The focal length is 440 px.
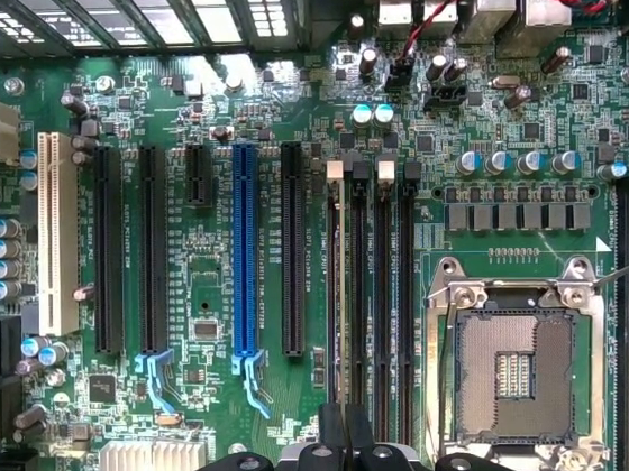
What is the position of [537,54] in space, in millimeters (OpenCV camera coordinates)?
(96, -78, 193)

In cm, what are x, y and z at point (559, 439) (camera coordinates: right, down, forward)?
(10.6, 8.8, 18.7)

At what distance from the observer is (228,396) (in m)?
0.193

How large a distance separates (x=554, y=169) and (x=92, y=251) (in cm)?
20.6

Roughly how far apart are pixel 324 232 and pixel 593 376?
5.21 inches

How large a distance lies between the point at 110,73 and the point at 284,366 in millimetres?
153

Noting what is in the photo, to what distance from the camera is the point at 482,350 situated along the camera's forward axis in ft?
0.623

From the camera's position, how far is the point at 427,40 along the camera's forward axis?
0.195 meters

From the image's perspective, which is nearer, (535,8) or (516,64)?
(535,8)

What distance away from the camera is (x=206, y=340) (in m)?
0.195

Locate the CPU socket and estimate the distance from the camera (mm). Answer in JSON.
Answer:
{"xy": [517, 366], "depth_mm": 190}

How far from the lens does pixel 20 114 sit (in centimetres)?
19.9

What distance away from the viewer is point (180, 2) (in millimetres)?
159

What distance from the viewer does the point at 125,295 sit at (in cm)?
19.6

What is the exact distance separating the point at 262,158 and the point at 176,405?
0.384 ft

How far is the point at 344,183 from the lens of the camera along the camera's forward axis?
19.2 centimetres
